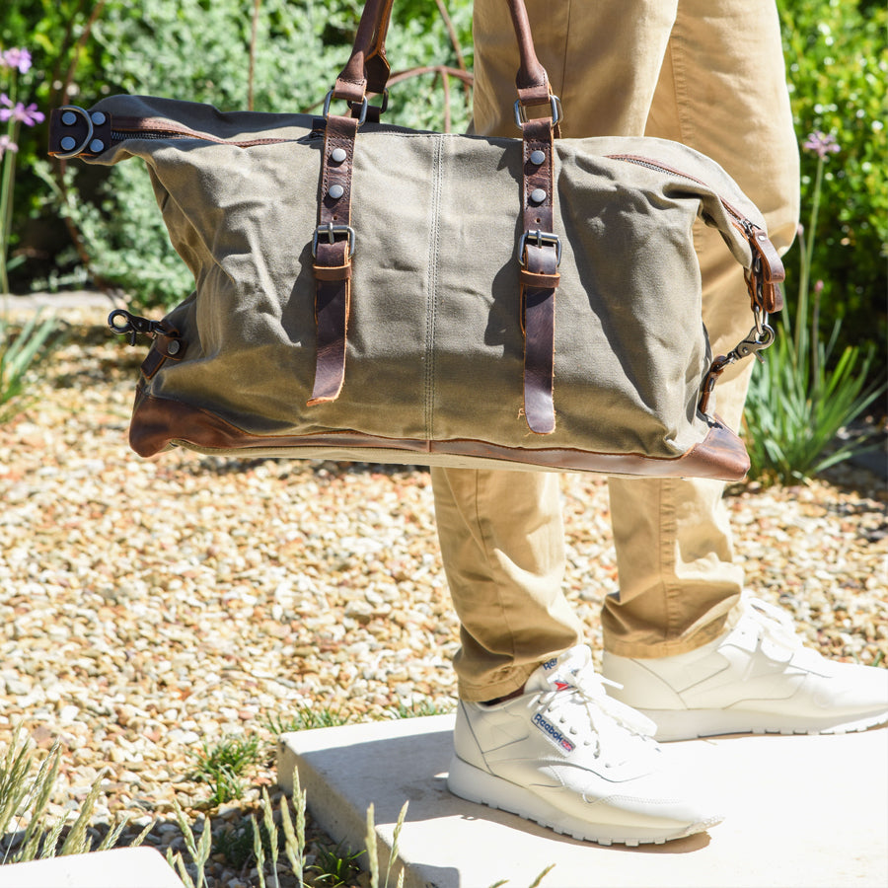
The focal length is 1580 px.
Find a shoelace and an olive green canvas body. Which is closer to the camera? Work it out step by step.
Shoelace: pixel (600, 702), depth ≈ 149.3 cm
Olive green canvas body: pixel (428, 293), depth ≈ 126.0 cm
Compare the depths: 126.0 < 149.3
Closer: olive green canvas body
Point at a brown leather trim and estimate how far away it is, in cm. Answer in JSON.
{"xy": [228, 437], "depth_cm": 129.0}
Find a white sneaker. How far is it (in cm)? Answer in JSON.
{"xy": [571, 761], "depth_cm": 146.3}
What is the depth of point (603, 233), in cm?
127.5
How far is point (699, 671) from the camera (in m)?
1.631
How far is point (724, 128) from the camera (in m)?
1.540
